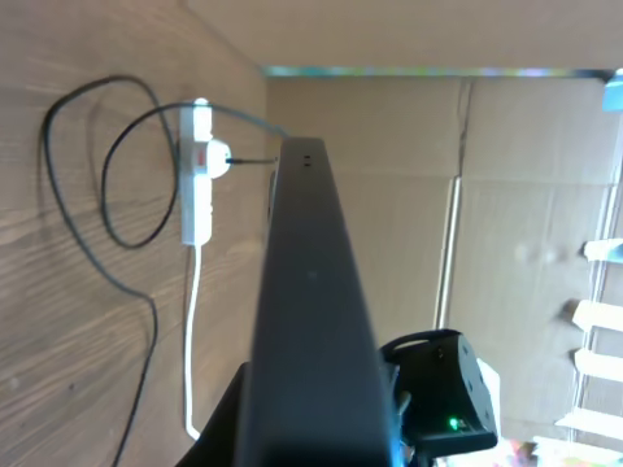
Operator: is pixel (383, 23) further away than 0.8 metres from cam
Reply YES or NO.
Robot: NO
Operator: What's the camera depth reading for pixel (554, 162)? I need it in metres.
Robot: 0.91 metres
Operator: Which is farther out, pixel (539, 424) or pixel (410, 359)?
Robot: pixel (539, 424)
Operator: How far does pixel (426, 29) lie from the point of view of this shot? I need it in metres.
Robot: 0.64 metres
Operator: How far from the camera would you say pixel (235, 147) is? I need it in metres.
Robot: 0.79 metres
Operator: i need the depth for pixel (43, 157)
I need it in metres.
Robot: 0.33 metres
